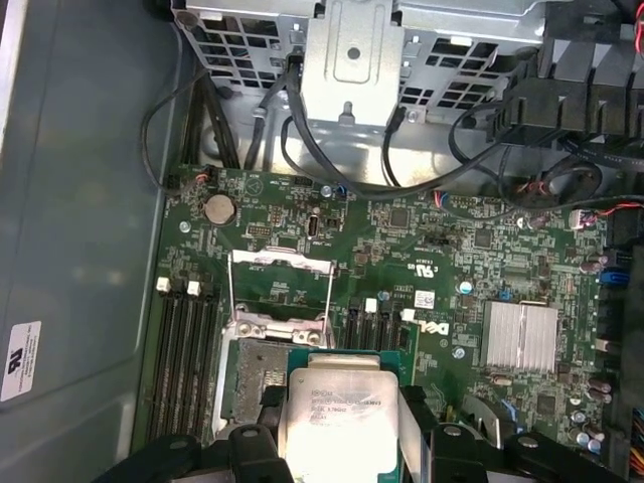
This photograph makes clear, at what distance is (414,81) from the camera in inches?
9.99

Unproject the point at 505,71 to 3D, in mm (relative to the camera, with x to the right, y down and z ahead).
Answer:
(108, -101, 229)

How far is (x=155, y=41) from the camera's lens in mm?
242

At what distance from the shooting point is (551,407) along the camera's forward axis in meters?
0.263

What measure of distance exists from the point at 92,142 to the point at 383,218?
178mm

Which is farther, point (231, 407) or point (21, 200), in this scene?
point (231, 407)

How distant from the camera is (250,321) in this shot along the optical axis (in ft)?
0.844

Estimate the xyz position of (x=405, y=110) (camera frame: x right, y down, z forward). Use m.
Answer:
(0.061, -0.096, 0.283)

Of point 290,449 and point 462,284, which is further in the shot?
point 462,284

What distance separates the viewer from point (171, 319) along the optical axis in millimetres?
271

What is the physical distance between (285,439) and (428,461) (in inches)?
2.34

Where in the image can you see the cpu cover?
[281, 259]

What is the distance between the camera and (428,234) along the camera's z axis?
273 millimetres

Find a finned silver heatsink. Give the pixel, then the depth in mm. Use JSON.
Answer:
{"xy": [518, 334], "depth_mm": 256}

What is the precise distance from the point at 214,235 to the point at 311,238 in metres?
0.067

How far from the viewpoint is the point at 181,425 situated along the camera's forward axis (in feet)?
0.868

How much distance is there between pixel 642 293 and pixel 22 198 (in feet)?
1.057

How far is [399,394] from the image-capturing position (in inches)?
6.01

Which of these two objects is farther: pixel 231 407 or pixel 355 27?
pixel 231 407
